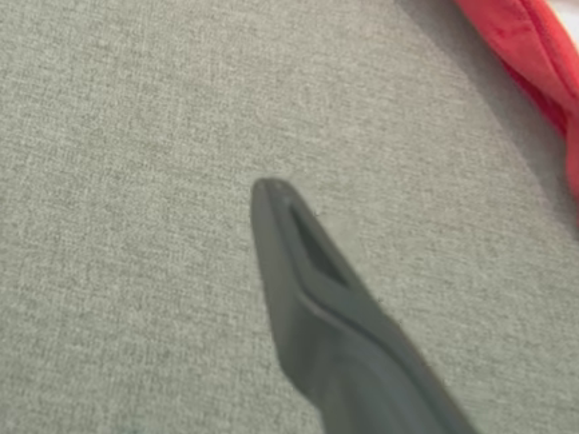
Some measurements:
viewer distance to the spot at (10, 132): 17.5 centimeters
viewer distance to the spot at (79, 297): 16.0 centimeters
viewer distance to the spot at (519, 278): 22.5 centimeters
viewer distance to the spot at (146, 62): 21.2 centimeters
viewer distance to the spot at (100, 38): 21.0 centimeters
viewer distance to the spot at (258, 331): 17.8 centimeters
